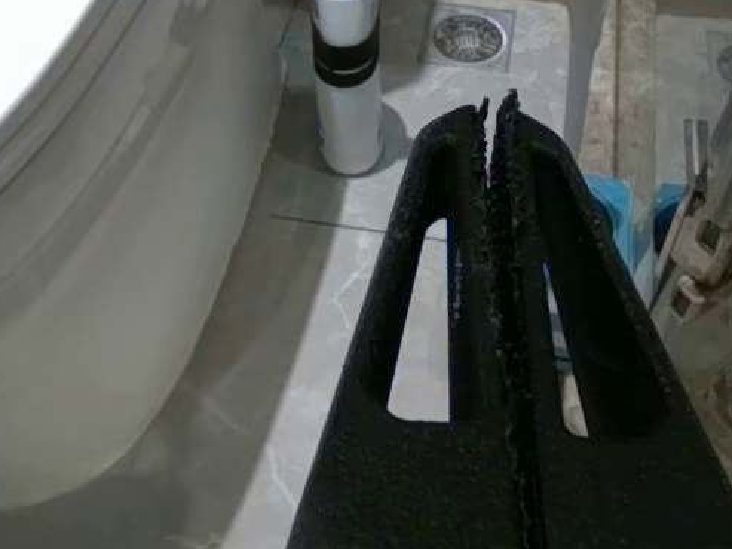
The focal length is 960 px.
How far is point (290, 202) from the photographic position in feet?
2.833

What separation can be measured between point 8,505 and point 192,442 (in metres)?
0.134

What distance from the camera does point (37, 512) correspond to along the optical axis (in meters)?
0.714

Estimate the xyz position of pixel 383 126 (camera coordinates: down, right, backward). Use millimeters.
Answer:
(-143, 15, -918)

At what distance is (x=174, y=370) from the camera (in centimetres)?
74.8

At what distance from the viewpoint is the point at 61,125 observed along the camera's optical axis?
0.433 metres

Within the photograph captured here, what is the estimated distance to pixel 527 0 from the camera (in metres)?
1.019

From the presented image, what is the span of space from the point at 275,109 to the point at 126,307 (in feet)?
1.017

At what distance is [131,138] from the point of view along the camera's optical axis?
50.0 centimetres

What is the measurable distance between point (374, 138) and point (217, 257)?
17.8 centimetres

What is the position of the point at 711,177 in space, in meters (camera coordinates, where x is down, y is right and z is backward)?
(-0.047, 0.167, -0.460)

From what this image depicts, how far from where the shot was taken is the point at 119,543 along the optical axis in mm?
700

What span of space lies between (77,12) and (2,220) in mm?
99

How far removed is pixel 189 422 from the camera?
2.457ft

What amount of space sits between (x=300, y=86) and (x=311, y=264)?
0.210m

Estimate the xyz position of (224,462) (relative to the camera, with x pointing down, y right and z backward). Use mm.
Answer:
(138, -106, -731)

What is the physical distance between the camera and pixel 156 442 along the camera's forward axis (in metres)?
0.739

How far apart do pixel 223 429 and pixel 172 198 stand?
0.182 metres
